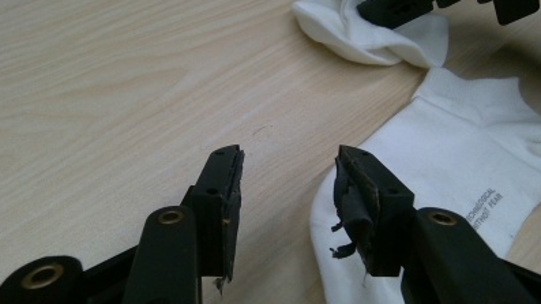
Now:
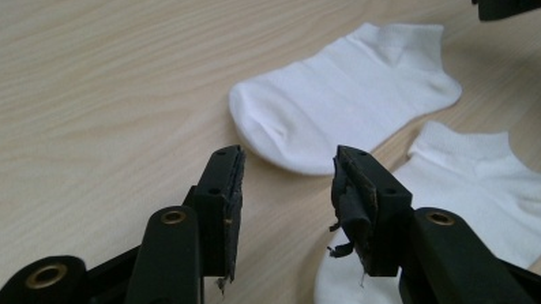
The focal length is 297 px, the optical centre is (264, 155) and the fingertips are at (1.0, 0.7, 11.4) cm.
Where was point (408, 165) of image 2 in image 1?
[410, 107]
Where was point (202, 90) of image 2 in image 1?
[198, 50]
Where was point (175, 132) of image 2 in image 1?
[171, 90]
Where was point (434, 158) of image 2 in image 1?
[438, 103]
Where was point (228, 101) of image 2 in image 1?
[224, 60]
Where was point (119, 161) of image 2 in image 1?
[116, 117]
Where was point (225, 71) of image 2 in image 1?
[221, 32]
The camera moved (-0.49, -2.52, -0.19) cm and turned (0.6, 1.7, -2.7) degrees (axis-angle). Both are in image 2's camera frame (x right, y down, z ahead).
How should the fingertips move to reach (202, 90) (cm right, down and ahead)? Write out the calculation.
Same point in image 1: (198, 50)
Lens distortion: small
With the camera's turn undone = (198, 50) rotated by (-0.6, -1.7, 2.7) degrees = (194, 50)
Shift in y = 50 - 90 = -40 px
Pixels from centre = 50 - 155 = -105 px
Depth = (focal length × move down - pixels from centre × move ahead) / shift = (297 × (-2.52) - (-105) × (-0.19)) / (-40) = (-748.44 - 19.95) / (-40) = -768.39 / (-40) = 19.2 cm
Right of the camera = (x - centre x) × depth / focal length = (202 - 264) × 19.2 / 297 = -4.0 cm
Down from the camera = (y - centre y) × depth / focal length = (90 - 155) × 19.2 / 297 = -4.2 cm
From the fingertips = (right, down, depth) - fingertips = (-4.0, -4.2, 19.2) - (1.0, 0.7, 11.4) = (-5.0, -4.9, 7.8) cm
Would the fingertips close on that exact spot? no
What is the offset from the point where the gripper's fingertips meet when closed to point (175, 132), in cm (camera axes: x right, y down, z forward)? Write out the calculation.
Same point in image 1: (171, 90)
Lens distortion: small
With the camera's turn undone = (171, 90) rotated by (-0.6, -1.7, 2.7) degrees = (165, 88)
Shift in y = 88 - 132 = -44 px
Pixels from centre = 88 - 155 = -67 px
Depth = (focal length × move down - pixels from centre × move ahead) / shift = (297 × (-2.52) - (-67) × (-0.19)) / (-44) = (-748.44 - 12.73) / (-44) = -761.17 / (-44) = 17.3 cm
Right of the camera = (x - centre x) × depth / focal length = (175 - 264) × 17.3 / 297 = -5.2 cm
Down from the camera = (y - centre y) × depth / focal length = (132 - 155) × 17.3 / 297 = -1.3 cm
From the fingertips = (right, down, depth) - fingertips = (-5.2, -1.3, 17.3) - (1.0, 0.7, 11.4) = (-6.2, -2.0, 5.9) cm
Would the fingertips close on that exact spot? no
